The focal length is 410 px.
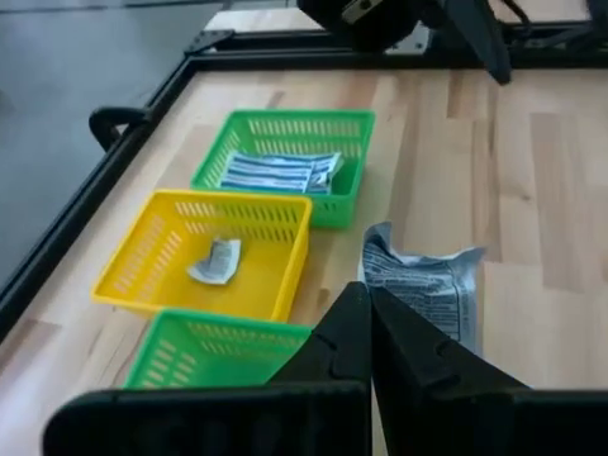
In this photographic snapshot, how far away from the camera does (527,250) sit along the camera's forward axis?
383 millimetres

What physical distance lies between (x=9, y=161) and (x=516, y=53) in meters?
2.640

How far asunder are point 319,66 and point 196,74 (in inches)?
8.42

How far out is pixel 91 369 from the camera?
38.6cm

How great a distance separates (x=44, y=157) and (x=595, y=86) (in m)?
2.551

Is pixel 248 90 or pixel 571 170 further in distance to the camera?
pixel 248 90

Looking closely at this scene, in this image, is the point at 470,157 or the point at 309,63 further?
the point at 309,63

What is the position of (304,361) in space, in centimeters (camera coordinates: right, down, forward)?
(0.0, 2.1, 6.6)

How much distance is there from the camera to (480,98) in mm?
539

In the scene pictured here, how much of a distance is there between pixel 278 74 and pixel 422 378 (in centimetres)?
66.2

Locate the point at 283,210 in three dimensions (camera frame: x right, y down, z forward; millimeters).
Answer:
(-19, -16, 385)

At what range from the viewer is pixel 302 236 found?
35.1 cm

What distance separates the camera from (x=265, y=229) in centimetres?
41.1

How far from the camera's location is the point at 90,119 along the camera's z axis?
58.2cm

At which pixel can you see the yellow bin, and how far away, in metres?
[167,227], 0.418 metres

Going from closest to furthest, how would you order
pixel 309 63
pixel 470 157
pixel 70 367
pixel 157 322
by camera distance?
pixel 157 322 < pixel 70 367 < pixel 470 157 < pixel 309 63

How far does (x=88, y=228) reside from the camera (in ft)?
1.669

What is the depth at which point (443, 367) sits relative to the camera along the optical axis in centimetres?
6.3
